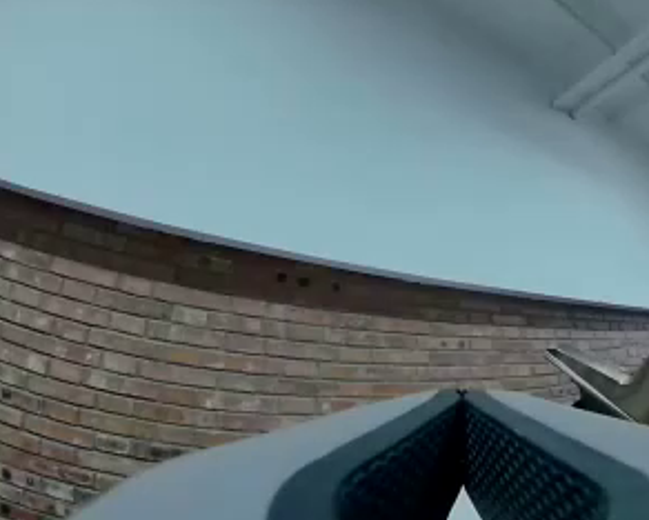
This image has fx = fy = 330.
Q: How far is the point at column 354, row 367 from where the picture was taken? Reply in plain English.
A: The distance from the camera to the point at column 354, row 367 is 47.8in.
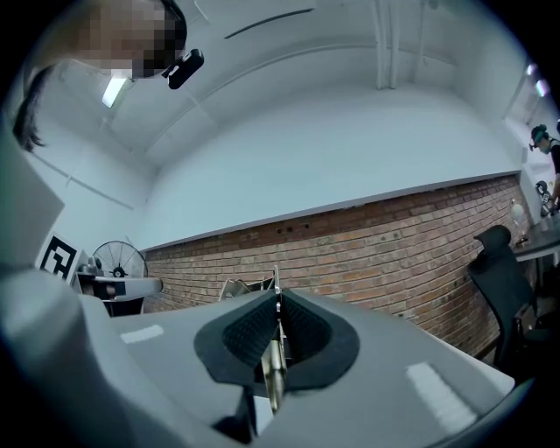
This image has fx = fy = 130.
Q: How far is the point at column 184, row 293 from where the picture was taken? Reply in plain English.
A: The distance from the camera to the point at column 184, row 293 is 42.5in.
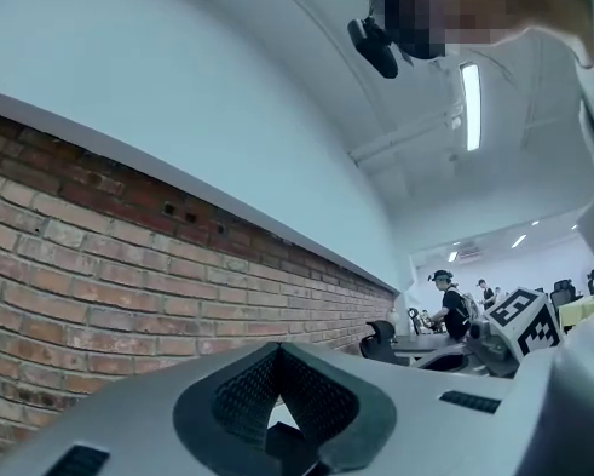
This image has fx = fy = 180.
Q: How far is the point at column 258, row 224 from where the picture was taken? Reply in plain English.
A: The distance from the camera to the point at column 258, row 224 is 29.1in.
